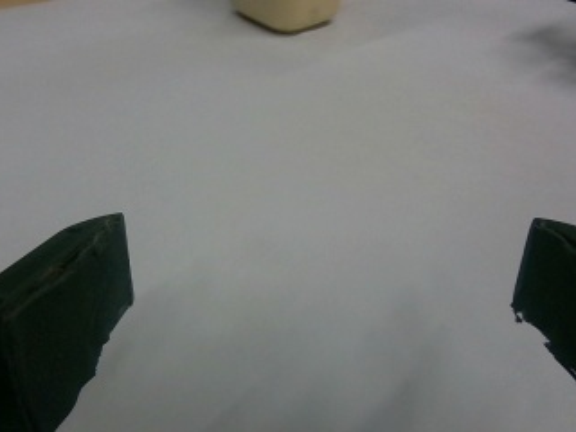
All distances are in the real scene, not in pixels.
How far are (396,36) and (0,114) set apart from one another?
318mm

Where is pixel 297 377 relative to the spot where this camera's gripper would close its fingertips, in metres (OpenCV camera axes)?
(-0.006, 0.049, 0.024)

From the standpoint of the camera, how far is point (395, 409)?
0.133 metres

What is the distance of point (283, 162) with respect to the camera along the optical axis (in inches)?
8.59

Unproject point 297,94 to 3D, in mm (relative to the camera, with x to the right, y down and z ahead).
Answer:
(7, -85, 272)

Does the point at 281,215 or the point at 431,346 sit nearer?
the point at 431,346

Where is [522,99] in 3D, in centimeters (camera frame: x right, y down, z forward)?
(17.9, -8.9, 29.7)

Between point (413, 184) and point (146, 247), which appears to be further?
point (413, 184)

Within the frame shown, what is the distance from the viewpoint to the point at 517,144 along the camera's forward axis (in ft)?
0.829

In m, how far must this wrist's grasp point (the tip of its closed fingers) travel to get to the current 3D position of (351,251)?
0.068

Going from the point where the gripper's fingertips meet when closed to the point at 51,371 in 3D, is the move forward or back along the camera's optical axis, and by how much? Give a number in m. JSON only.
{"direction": "back", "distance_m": 0.051}

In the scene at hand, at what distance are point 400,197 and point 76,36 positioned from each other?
0.279 metres

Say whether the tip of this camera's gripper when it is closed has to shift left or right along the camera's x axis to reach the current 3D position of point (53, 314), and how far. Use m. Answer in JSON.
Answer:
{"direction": "left", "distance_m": 0.047}

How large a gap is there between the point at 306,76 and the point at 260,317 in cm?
20.2

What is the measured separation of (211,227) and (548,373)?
5.83 inches

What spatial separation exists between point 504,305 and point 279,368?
10.0cm

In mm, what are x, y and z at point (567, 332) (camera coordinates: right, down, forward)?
(54, 22, 75)

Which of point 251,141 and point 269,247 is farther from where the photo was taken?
point 251,141

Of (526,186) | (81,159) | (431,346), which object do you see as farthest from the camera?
(526,186)

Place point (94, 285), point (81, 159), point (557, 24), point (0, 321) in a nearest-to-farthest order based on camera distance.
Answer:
1. point (0, 321)
2. point (94, 285)
3. point (81, 159)
4. point (557, 24)

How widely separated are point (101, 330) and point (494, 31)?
0.455m

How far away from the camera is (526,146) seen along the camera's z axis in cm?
25.3

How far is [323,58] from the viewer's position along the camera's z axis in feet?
1.033

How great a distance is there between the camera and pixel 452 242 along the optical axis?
0.619ft

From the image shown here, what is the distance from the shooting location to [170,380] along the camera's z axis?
132 millimetres

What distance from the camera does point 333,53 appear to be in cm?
32.4

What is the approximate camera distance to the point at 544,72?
33.5 centimetres
